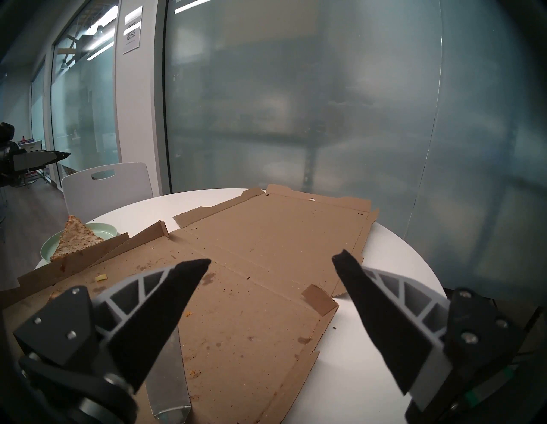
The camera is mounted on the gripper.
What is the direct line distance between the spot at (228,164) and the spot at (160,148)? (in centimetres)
48.4 cm.
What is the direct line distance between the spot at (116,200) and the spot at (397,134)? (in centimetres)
132.9 cm.
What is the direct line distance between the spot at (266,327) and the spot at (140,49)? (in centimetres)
156.5 cm.
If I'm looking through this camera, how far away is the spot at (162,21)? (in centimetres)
96.7 cm.
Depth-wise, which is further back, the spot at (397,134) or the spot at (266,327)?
The spot at (397,134).
